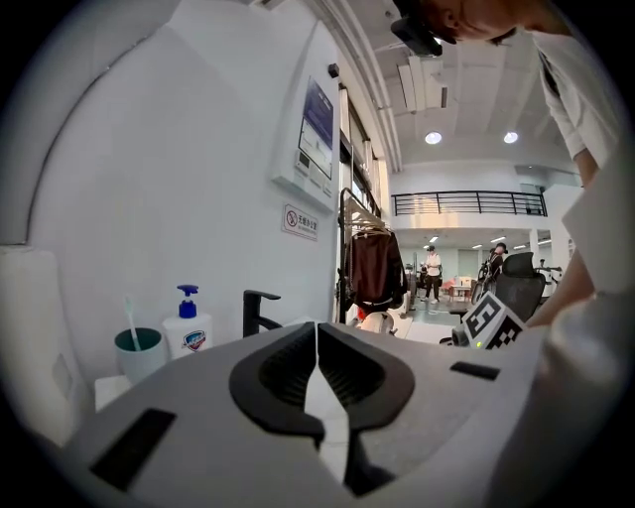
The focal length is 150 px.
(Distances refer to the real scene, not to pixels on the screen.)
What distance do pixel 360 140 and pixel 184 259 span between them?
4.476 meters

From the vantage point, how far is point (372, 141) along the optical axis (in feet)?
11.777

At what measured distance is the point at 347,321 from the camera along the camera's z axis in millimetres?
1880

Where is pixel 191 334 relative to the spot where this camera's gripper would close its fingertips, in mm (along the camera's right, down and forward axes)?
(-216, 88, 81)

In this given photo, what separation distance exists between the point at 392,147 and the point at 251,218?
17.589 ft

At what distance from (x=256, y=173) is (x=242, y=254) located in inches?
10.67

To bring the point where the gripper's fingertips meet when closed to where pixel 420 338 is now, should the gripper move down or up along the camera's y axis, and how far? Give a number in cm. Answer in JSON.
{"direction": "down", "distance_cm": 119.9}

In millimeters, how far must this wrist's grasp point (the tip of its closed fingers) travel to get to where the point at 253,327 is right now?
294

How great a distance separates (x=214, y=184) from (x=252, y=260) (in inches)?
9.67

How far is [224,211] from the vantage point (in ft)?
1.202

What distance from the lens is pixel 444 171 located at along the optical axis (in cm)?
397.5

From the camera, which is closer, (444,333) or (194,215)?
(194,215)

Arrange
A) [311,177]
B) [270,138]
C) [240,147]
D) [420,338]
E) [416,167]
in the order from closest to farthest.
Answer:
[240,147]
[270,138]
[311,177]
[420,338]
[416,167]

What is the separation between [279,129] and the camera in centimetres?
50.5

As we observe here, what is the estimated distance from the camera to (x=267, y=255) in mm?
498

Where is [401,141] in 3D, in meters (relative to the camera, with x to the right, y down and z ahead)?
(2.996, -3.849, 4.117)

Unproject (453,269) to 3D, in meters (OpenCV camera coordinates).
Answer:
(4.863, 0.633, 4.150)

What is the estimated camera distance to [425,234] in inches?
181.11

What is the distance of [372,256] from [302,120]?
1210mm

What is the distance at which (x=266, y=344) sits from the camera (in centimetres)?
7.7

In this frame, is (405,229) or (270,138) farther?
(405,229)

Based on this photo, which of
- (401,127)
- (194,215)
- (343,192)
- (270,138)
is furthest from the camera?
(401,127)

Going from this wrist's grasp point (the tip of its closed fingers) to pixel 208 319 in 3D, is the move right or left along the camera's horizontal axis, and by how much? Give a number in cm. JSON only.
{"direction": "left", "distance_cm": 21.1}

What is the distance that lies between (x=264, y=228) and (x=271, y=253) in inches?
3.53

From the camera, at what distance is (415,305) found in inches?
139.88

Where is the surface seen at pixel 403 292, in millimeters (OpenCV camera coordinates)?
(858, 399, 1317)

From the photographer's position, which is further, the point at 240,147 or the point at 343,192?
the point at 343,192
